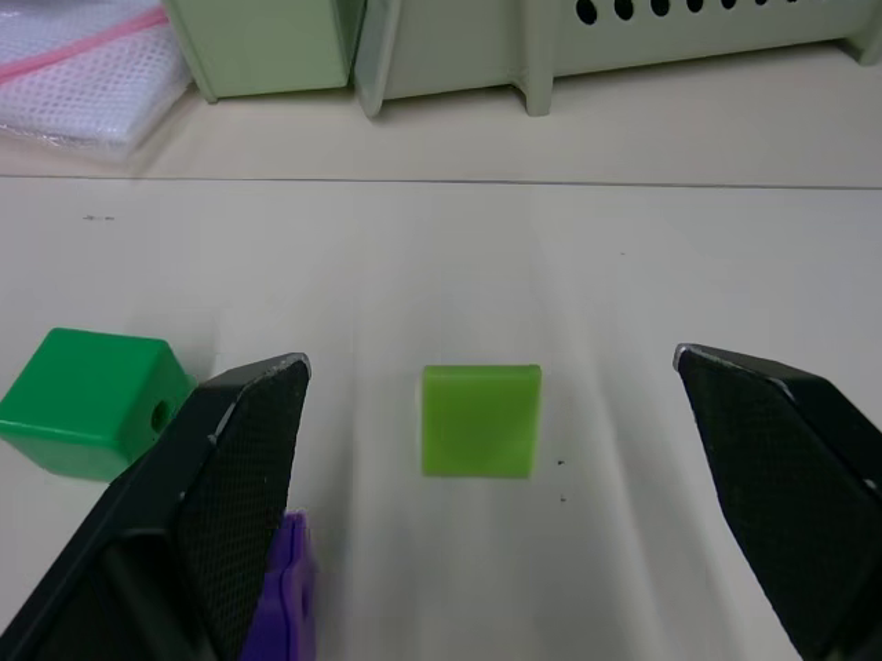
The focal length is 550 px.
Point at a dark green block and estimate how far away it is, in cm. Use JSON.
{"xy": [90, 402], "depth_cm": 12.4}
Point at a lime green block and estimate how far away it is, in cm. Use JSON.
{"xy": [480, 420], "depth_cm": 13.8}
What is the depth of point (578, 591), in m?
0.132
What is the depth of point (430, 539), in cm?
13.9
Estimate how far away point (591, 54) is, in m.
0.258
